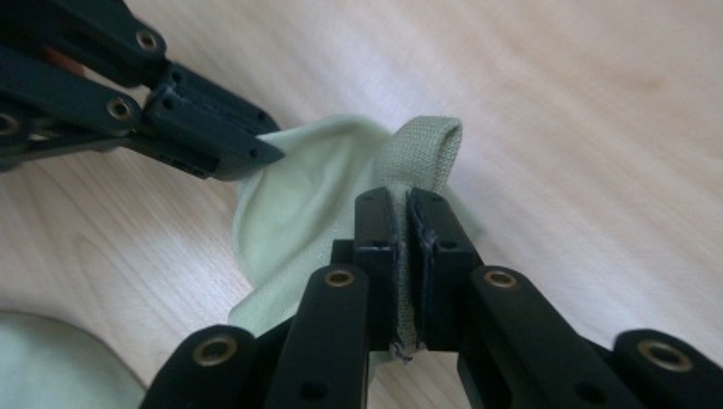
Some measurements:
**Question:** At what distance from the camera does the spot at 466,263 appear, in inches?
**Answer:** 2.8 in

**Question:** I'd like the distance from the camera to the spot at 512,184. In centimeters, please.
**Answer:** 14.9 cm

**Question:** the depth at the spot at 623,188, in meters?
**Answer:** 0.147 m

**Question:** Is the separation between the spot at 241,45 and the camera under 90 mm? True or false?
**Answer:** False

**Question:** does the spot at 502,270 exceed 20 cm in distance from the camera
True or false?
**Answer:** False

